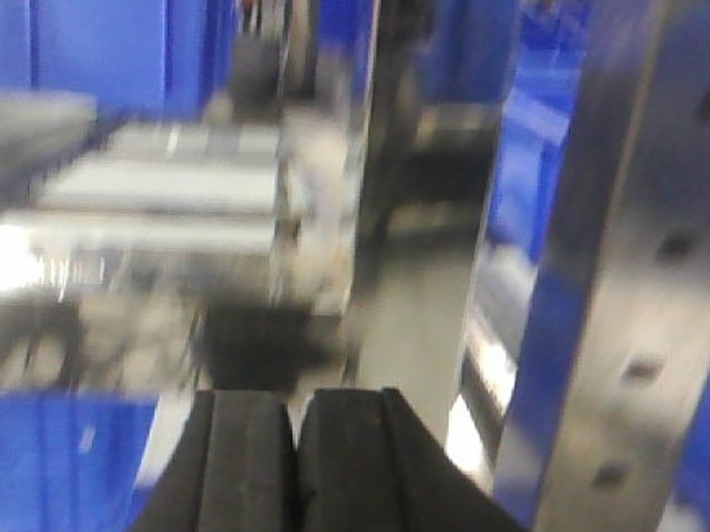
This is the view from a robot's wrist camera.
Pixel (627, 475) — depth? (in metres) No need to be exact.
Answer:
0.33 metres.
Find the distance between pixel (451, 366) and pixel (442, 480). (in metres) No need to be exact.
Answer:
Roughly 0.24 metres.
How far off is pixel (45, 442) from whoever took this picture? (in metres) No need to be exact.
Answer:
Approximately 0.71 metres.
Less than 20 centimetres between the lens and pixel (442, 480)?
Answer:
yes
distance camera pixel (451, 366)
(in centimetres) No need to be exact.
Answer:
Somewhere near 33 centimetres.
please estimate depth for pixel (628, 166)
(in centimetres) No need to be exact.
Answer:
It's roughly 26 centimetres from the lens.
